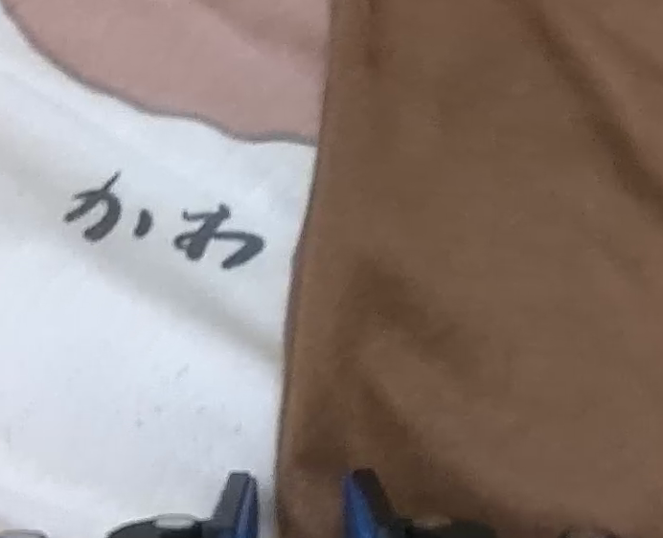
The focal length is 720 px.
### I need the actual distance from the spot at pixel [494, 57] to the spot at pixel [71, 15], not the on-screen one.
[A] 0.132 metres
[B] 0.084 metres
A

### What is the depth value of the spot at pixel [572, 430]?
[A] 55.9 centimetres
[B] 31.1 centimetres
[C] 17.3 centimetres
C

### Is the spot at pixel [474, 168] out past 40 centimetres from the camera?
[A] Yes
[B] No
B

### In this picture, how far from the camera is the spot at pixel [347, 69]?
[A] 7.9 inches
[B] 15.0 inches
A

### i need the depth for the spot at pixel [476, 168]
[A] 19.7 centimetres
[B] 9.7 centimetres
A

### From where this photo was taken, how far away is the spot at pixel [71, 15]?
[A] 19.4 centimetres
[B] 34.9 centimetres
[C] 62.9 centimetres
A

